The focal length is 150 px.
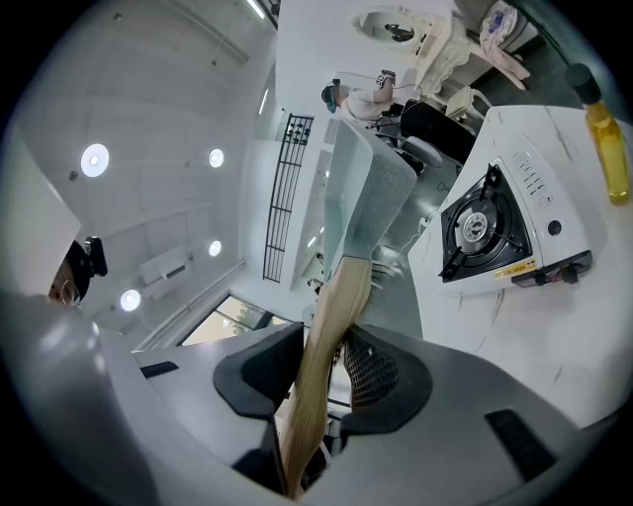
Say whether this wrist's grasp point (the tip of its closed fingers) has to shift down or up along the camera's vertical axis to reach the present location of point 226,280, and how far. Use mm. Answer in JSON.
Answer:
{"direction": "down", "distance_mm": 926}

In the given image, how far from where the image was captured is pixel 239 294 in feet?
15.329

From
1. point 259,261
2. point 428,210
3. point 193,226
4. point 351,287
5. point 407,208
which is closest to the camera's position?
point 351,287

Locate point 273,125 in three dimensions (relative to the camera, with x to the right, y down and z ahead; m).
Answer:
(-1.528, -3.970, 3.655)

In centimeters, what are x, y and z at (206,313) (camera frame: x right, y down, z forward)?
(-363.3, 188.9, 377.3)

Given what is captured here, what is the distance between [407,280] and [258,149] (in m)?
5.226

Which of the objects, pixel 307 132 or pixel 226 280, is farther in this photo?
pixel 226 280

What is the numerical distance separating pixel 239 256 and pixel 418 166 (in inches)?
246.84

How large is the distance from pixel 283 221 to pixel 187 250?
304.0 cm

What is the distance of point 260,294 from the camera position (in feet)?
16.139

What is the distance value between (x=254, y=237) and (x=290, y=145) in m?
3.252

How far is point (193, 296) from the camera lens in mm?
3682

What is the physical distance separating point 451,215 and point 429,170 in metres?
2.400

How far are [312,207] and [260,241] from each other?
220.7 centimetres

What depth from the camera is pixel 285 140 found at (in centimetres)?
369.1

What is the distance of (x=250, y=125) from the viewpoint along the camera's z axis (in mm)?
3606

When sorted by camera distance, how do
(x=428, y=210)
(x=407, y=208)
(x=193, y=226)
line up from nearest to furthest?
(x=428, y=210), (x=407, y=208), (x=193, y=226)

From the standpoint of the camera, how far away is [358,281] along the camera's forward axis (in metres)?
0.086

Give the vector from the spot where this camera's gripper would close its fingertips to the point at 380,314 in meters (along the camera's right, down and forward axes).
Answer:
(0.992, 1.006, 2.266)

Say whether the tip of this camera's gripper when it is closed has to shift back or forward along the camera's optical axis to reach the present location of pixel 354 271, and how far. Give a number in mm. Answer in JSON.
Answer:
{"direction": "back", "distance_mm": 21}

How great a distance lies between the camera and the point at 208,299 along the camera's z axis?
400.9 centimetres

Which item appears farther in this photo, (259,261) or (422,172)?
(259,261)

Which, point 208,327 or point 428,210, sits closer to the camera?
point 428,210

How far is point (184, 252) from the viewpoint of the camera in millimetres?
3350

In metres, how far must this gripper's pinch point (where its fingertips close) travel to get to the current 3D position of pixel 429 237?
0.615

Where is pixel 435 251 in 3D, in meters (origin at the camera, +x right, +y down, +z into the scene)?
(0.407, -0.006, 0.466)

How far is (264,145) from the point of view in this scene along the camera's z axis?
385.3 centimetres
